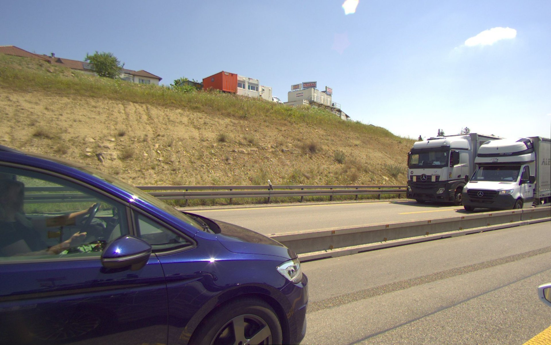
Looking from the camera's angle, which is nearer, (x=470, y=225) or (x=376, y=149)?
(x=470, y=225)

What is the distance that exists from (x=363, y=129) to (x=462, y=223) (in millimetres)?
28004

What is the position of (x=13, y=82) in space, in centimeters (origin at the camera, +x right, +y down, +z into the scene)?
(-1729, -576, 1852)

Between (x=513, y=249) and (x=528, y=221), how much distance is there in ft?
17.3

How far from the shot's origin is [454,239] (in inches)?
262

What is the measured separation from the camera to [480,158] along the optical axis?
13717mm

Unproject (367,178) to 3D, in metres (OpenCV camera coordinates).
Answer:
(7.57, 0.28, 23.85)

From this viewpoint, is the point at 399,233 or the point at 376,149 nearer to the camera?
the point at 399,233

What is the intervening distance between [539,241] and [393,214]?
463cm

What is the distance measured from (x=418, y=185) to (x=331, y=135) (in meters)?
13.8

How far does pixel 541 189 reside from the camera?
42.4 feet

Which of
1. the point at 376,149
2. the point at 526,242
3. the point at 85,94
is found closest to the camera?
the point at 526,242

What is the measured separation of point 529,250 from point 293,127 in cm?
2303

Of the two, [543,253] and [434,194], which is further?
[434,194]

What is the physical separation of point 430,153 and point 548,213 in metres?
7.09

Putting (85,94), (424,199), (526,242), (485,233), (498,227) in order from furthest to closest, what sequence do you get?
(85,94) → (424,199) → (498,227) → (485,233) → (526,242)

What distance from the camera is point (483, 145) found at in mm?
13896

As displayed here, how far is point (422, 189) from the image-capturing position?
53.5 feet

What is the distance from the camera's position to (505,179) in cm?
1239

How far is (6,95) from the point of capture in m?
17.2

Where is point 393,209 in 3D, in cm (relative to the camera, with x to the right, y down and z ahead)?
(501, 145, 1224)

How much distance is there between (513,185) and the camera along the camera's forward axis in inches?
469

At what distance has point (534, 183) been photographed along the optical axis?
12.8m
